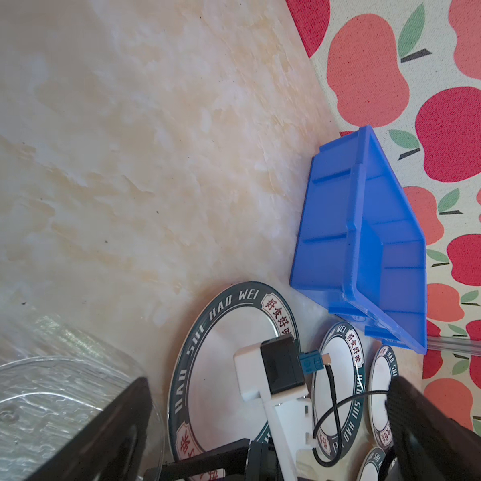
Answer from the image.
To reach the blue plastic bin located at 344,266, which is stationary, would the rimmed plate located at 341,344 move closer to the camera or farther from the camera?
closer

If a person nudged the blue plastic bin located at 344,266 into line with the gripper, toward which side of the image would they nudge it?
left

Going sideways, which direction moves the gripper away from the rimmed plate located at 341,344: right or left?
left

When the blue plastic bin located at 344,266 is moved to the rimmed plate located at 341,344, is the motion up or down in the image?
down

